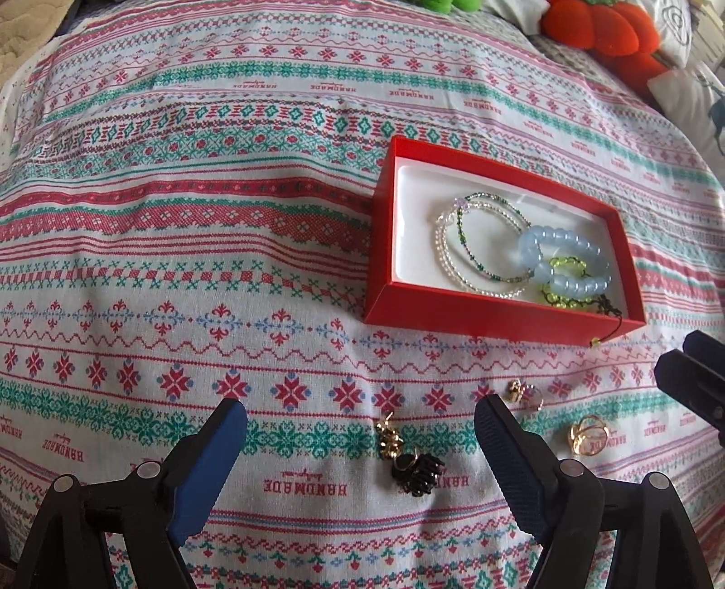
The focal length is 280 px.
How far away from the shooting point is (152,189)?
18.1 cm

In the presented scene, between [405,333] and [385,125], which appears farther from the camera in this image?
[385,125]

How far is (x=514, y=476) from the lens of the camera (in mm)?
76

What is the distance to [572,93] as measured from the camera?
297 mm

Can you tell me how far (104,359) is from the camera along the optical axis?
139mm

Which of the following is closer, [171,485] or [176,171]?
[171,485]

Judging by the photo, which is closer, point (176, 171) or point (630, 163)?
point (176, 171)

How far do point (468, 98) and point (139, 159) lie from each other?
0.969ft

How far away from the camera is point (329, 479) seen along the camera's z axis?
147mm

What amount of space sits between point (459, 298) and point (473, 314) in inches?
0.89

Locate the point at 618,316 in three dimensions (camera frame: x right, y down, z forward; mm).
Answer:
(165, 8, 166)

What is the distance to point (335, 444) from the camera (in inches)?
6.15

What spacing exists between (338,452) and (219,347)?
0.262 ft

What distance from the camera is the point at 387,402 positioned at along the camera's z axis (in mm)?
174

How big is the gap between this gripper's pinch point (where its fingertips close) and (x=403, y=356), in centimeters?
5.6

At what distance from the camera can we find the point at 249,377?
152 mm

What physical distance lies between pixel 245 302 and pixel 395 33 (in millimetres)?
324

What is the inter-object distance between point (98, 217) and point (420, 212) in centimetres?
21.4

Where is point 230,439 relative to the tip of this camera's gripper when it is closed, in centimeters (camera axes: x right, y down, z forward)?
(-4.3, 0.9, -3.6)

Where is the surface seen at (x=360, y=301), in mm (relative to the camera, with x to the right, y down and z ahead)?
(-1, -1, 190)

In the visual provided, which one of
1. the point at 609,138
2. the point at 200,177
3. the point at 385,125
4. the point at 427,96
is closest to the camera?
the point at 200,177

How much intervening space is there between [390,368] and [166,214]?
16.5 centimetres

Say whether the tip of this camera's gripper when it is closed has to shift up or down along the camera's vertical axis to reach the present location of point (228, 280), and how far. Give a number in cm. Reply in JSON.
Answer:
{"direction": "up", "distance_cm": 4.7}

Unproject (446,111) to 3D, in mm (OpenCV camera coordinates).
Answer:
(74, -172, 253)

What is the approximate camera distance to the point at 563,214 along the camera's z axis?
0.193 metres

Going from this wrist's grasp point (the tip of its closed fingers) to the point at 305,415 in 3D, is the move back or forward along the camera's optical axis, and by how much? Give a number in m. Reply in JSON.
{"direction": "forward", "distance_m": 0.023}

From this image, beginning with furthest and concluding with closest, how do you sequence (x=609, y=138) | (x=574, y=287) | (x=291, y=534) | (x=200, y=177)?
(x=609, y=138), (x=200, y=177), (x=574, y=287), (x=291, y=534)
